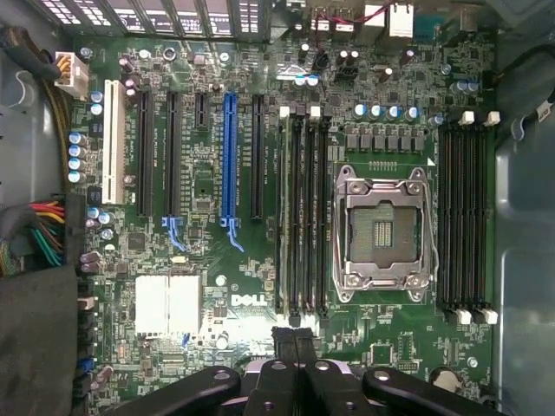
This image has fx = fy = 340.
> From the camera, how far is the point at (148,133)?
approximately 24.9 cm
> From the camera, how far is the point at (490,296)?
approximately 26.6 cm
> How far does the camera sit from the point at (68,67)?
approximately 22.4 cm
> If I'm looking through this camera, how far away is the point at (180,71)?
approximately 25.3 cm
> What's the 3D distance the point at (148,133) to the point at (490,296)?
approximately 29.0 cm
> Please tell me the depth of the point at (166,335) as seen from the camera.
approximately 25.0 cm
